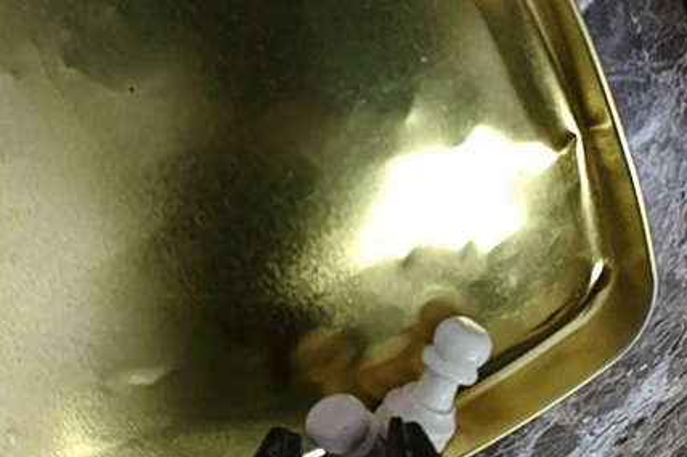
Query: What's the spacing between the jaw tips and the gold tray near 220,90? Answer in cm. Reply in plain English.
Result: From the end effector fingertips to the gold tray it is 6.8 centimeters.
Query: How far sideways must you move the gripper to be aligned with the white pawn near 341,425? Answer in cm. Reply in plain English.
Result: Measured sideways from the fingers, the position of the white pawn near 341,425 is 0.1 centimeters to the left.
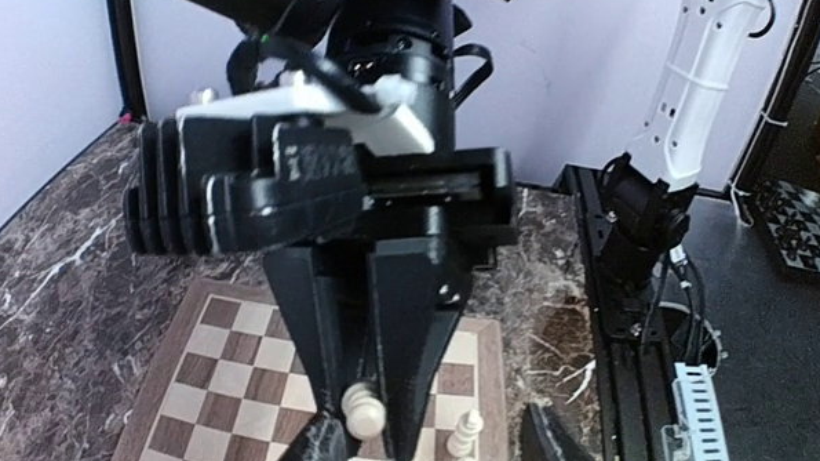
Query: What's the spacing between the jaw tips and the board near 236,403? Answer in cm. Reply in plain English.
Result: From the end effector fingertips to the board near 236,403 it is 28.5 centimeters.
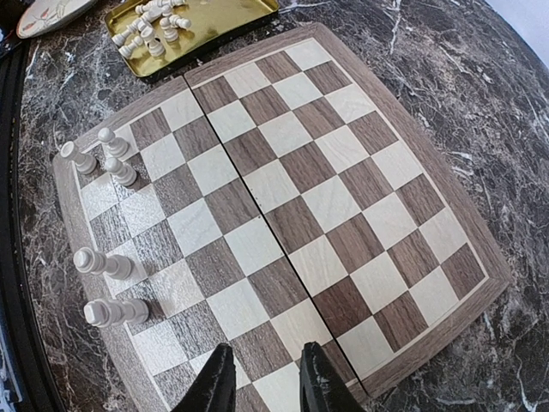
Query: What's the spacing between the jaw tips and the pawn near 84,162? Answer in cm. Reply in plain English.
Result: From the end effector fingertips to the pawn near 84,162 it is 19.9 centimeters.
